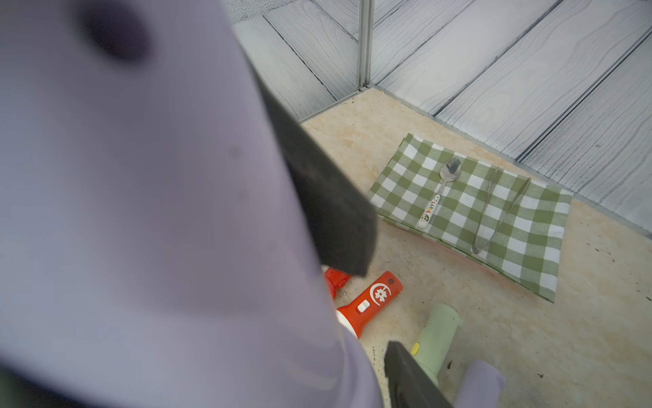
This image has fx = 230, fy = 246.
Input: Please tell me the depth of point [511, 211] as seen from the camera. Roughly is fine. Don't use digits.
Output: Forty-one centimetres.
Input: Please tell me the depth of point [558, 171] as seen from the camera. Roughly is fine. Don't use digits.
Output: Forty-four centimetres.
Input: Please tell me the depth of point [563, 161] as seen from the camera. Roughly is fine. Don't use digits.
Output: Forty-three centimetres.
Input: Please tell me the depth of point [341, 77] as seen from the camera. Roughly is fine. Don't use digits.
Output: Seventy centimetres.
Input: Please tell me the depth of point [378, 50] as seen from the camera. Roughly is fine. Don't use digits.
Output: Sixty-four centimetres.
